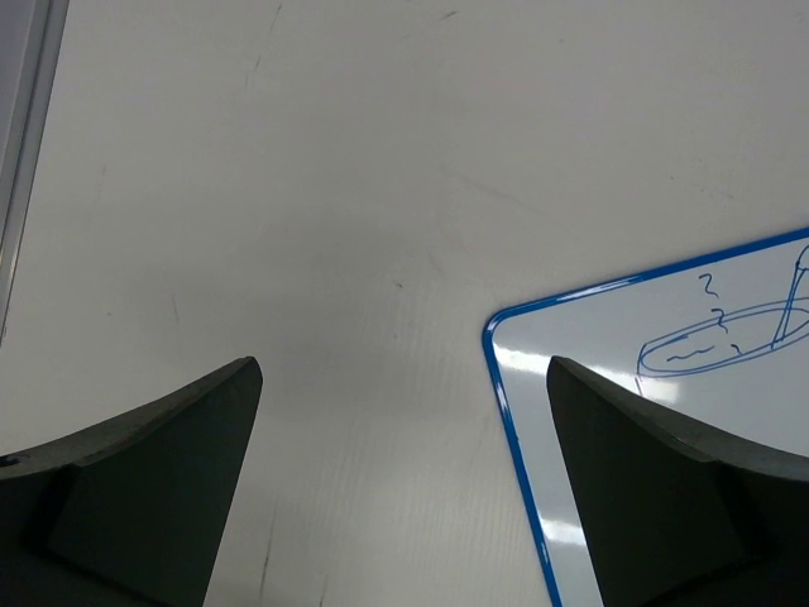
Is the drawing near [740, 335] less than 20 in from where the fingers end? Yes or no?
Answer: yes
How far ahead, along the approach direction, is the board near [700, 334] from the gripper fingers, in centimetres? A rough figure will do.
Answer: 11 cm
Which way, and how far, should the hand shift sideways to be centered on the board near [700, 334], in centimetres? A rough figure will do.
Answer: right: 19 cm
